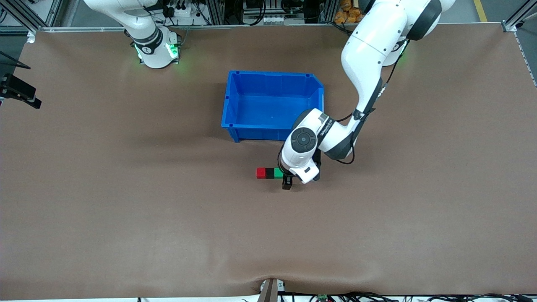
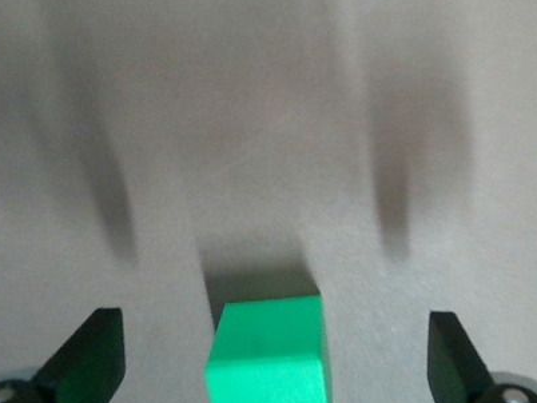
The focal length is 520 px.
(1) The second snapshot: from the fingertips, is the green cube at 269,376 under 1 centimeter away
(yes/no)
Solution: No
